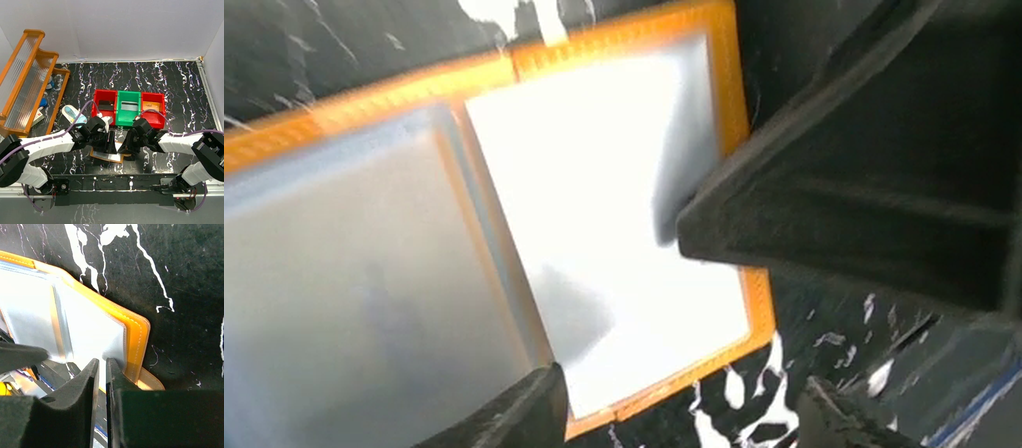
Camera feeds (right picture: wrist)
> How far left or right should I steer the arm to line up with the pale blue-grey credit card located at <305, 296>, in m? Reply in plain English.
About 0.081 meters to the left.
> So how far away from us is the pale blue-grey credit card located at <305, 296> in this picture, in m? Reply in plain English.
About 0.147 meters from the camera.
